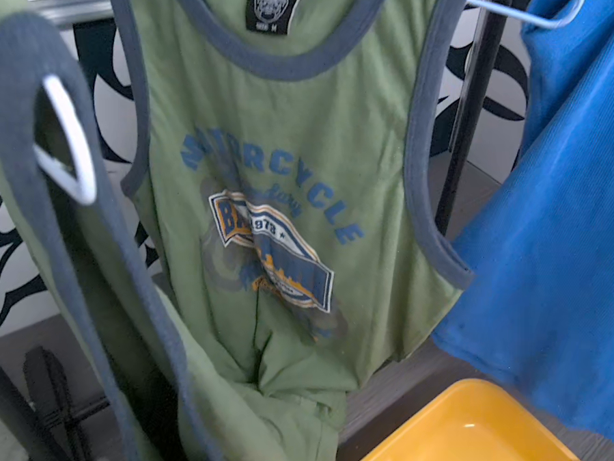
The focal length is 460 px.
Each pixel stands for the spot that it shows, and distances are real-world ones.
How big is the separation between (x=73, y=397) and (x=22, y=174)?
579 mm

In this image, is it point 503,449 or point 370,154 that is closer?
point 370,154

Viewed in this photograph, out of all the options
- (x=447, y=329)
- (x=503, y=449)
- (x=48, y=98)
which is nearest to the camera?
(x=48, y=98)

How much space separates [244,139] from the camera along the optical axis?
39.6cm

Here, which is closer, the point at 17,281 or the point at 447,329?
the point at 447,329

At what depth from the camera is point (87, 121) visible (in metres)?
0.122

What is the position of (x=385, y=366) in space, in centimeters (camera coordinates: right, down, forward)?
(11.5, 18.3, 65.2)

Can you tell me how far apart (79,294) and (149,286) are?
3.2cm

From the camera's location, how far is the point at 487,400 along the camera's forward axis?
0.552m

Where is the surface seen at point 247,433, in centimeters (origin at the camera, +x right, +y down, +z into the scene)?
(-4.2, 13.7, 33.2)

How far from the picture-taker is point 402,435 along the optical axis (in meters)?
0.512

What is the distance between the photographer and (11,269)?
2.127 feet

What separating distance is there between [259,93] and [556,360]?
354 millimetres

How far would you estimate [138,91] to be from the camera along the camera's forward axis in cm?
40.9

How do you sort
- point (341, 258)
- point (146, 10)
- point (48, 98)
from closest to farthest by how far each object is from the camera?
point (48, 98)
point (146, 10)
point (341, 258)

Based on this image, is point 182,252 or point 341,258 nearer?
point 341,258

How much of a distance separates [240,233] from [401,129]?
25.4cm

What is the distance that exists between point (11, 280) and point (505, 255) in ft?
2.102

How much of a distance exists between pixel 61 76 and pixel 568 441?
67.9cm

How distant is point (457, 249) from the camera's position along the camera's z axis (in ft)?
1.407

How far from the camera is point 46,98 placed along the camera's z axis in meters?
0.118

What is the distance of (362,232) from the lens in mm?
397

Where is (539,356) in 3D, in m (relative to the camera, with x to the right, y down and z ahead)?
(0.231, 0.116, 0.440)
